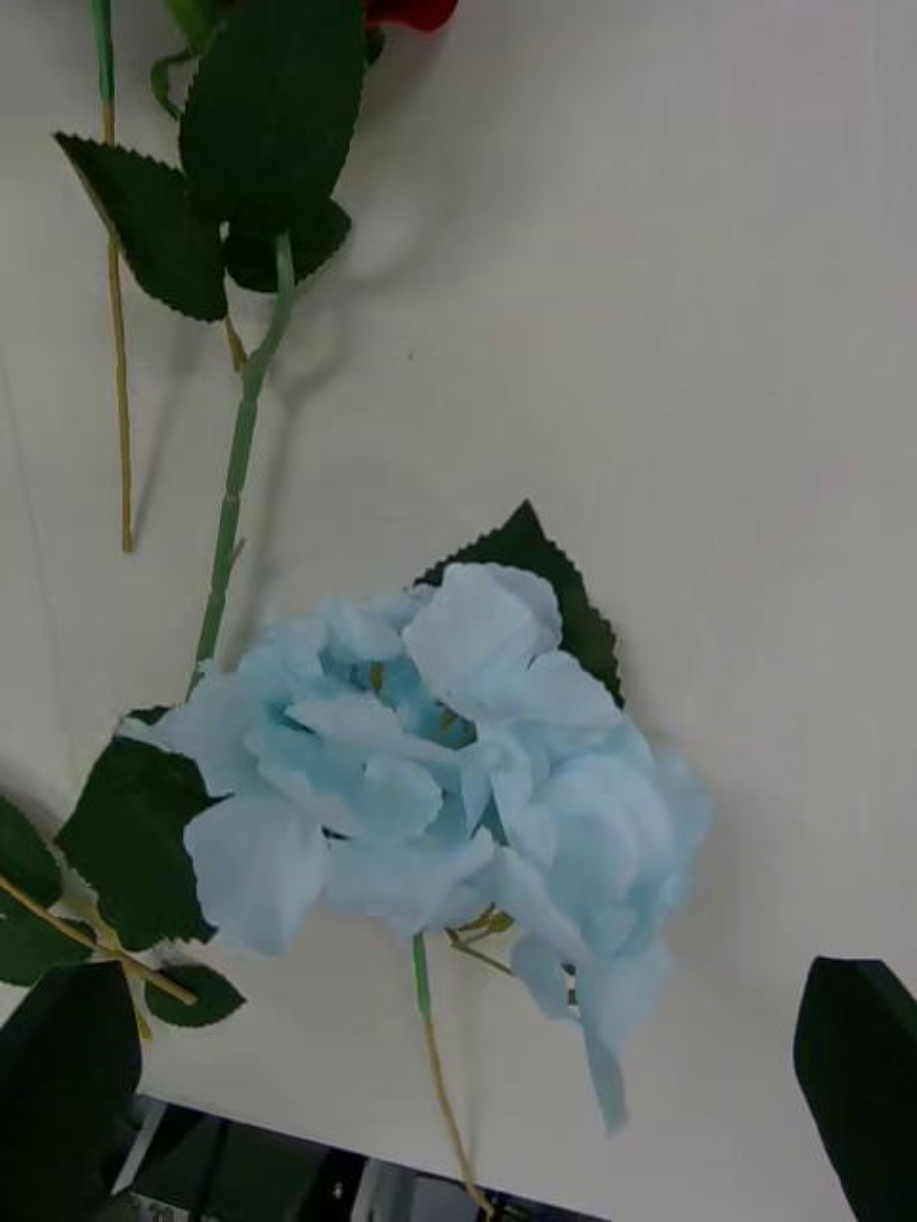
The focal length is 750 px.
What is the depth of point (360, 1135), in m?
0.307
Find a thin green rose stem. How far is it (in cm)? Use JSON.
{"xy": [228, 548], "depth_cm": 24.4}
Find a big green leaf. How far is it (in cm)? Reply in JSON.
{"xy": [153, 218], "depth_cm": 18.6}
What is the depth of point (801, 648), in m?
0.208
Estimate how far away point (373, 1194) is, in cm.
47.4
